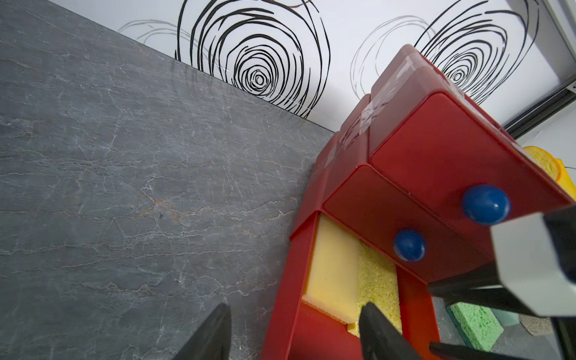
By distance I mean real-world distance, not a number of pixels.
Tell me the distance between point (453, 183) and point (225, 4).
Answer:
44.2 centimetres
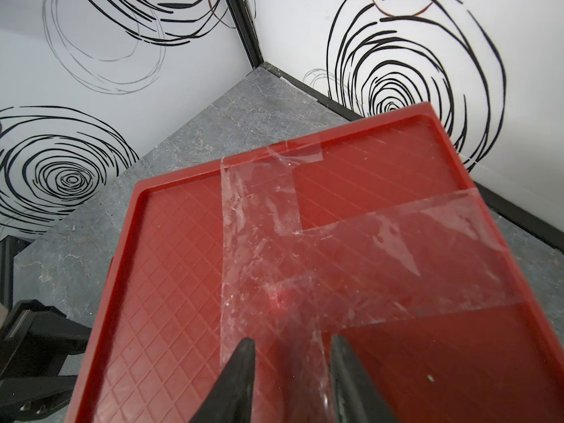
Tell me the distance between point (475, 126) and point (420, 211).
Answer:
30.3 centimetres
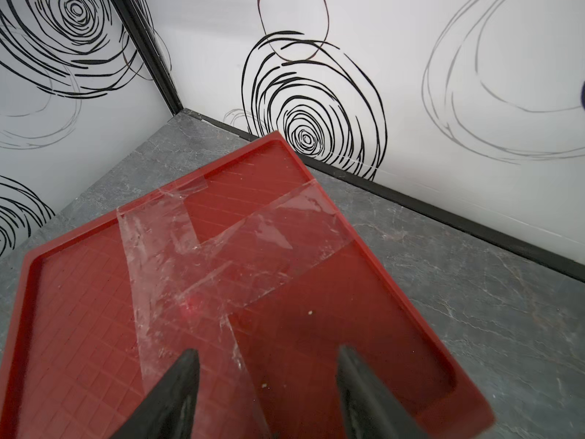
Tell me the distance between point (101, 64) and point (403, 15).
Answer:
61.5 centimetres
